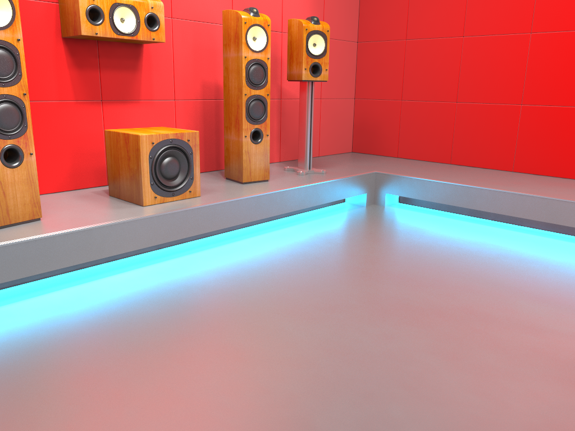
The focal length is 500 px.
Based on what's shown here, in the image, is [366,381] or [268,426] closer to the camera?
[268,426]

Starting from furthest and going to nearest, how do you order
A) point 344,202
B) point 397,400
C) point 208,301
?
point 344,202, point 208,301, point 397,400

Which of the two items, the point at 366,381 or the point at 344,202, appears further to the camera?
the point at 344,202

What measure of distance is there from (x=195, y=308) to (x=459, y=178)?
7.41 ft

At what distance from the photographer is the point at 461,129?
13.2 ft

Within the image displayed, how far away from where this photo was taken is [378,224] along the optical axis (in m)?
3.21

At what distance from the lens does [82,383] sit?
1.45m

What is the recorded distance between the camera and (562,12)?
11.1 ft

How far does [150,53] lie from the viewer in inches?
120

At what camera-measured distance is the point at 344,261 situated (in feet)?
8.26

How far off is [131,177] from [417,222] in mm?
1824

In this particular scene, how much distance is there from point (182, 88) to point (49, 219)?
1384 millimetres

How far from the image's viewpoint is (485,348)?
5.54 ft

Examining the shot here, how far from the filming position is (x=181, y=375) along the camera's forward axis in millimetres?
1500

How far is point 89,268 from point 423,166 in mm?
2656

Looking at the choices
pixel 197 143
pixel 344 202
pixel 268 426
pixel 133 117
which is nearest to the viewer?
pixel 268 426

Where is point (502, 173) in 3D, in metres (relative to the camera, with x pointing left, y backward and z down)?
(-1.61, -3.74, -0.32)

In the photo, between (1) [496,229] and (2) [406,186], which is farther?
(2) [406,186]

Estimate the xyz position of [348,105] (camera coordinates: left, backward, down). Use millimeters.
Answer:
(-570, -4613, -1017)

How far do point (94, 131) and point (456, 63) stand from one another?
9.11 ft

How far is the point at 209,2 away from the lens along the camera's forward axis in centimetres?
329

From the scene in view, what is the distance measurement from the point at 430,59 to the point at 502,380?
3184 mm

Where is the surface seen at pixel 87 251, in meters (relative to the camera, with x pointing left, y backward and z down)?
(0.86, -2.14, 0.16)
